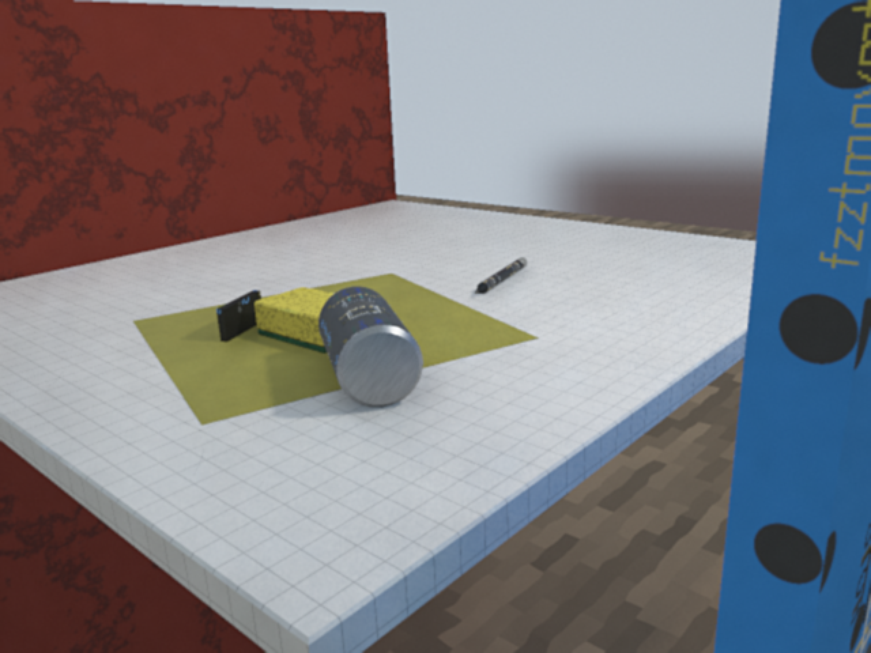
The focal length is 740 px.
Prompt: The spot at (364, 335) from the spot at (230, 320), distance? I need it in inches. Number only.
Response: 9.2

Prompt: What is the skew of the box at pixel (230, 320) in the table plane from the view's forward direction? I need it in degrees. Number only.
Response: 21

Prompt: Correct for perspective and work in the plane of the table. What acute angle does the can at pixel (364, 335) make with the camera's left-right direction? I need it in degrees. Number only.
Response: 75

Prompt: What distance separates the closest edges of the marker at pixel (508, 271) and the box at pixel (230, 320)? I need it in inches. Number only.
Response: 9.1

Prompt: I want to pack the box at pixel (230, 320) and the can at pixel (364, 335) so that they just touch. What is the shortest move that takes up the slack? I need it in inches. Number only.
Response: 4.6

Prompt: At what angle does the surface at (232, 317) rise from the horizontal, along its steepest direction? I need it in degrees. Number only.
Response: 90

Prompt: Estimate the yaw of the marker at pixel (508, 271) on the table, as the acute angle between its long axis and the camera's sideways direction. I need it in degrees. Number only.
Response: 63

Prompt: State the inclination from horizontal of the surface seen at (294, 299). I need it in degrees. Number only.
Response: 0

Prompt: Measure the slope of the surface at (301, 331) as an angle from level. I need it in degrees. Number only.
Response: 89

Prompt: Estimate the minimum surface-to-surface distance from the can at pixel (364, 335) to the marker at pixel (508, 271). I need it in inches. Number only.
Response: 7.1

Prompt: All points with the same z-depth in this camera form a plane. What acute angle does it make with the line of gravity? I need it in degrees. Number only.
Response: 19

